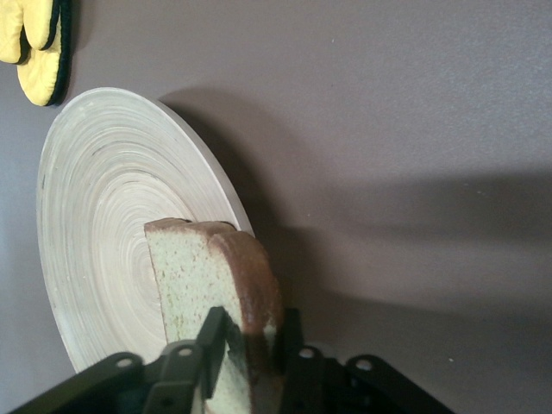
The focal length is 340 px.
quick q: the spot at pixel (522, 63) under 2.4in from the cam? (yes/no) no
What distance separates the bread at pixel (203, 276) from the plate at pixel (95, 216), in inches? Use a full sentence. The vector from the bread at pixel (203, 276) to the plate at pixel (95, 216) has a length of 8.0in.
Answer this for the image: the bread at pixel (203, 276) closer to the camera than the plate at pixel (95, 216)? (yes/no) yes
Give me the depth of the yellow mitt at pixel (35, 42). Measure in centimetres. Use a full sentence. Seen from the camera, the yellow mitt at pixel (35, 42) lies at a depth of 30.9cm.
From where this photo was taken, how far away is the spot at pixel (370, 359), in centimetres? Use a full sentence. From the lens, the spot at pixel (370, 359) is about 11.0cm away.
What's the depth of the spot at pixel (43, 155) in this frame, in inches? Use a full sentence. Along the camera's viewing axis, the spot at pixel (43, 155) is 11.7in out.
